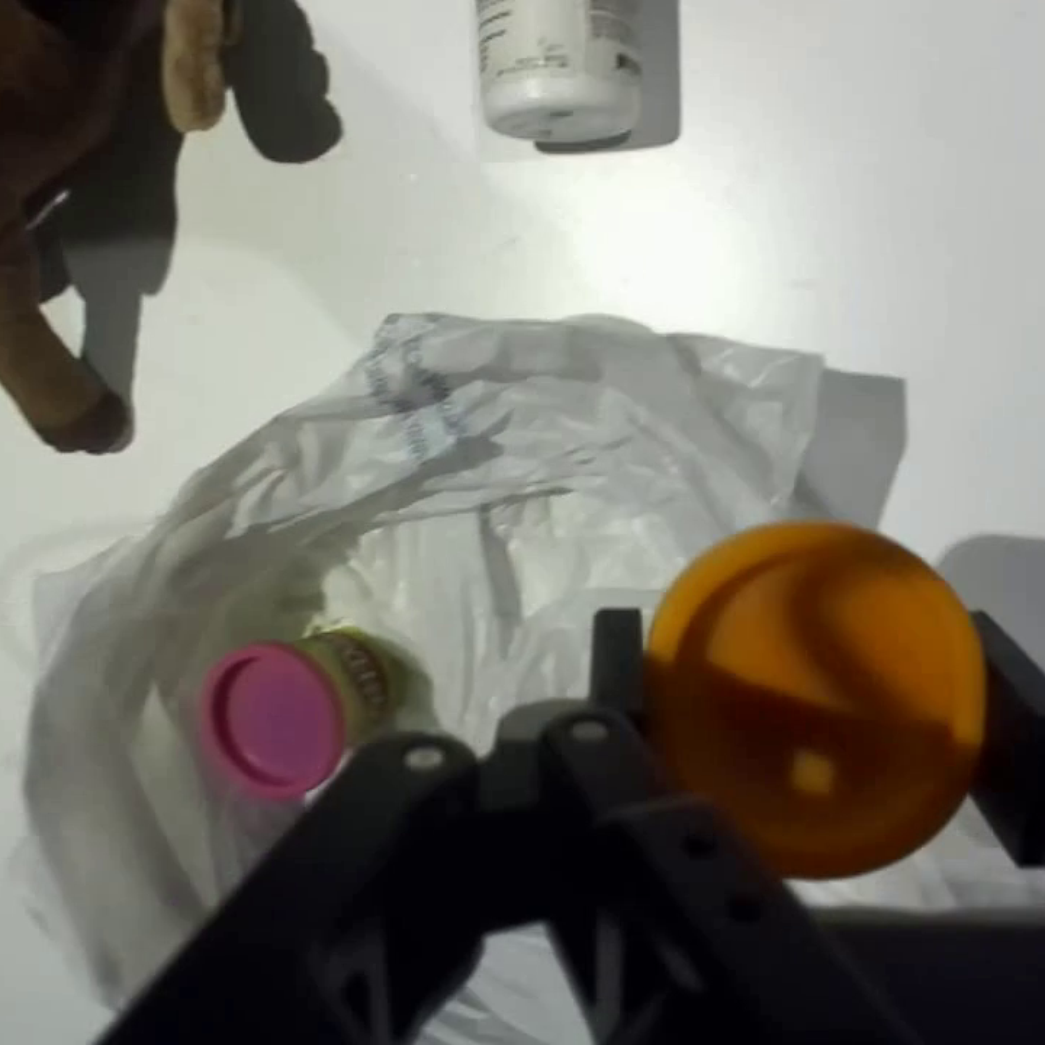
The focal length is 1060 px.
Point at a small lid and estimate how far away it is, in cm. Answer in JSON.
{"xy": [270, 701], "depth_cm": 33.6}
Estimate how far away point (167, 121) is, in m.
0.378
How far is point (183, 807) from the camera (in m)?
0.359
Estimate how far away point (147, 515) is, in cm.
40.7
